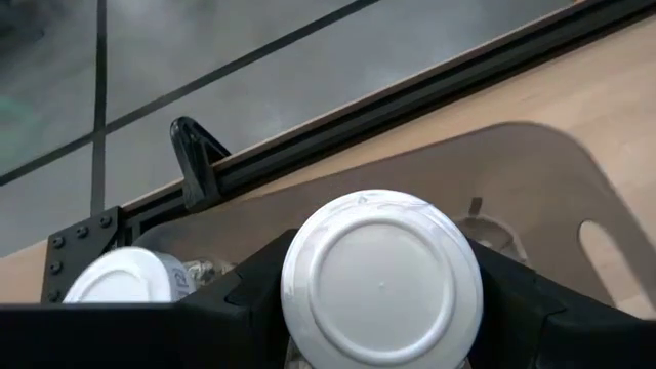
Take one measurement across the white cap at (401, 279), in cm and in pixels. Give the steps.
True size ≈ 4.4 cm
Endpoints: (282, 279), (480, 279)
Apparent size = 480 − 282 = 198 px
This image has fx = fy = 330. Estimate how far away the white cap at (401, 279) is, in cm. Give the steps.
Distance = focal length × true size / apparent size = 330 × 4.4 / 198 = 7.3 cm
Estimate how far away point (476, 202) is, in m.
0.200
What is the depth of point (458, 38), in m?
1.334
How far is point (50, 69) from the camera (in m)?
2.138
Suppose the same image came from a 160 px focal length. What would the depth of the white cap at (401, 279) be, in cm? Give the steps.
Distance = focal length × true size / apparent size = 160 × 4.4 / 198 = 3.6 cm
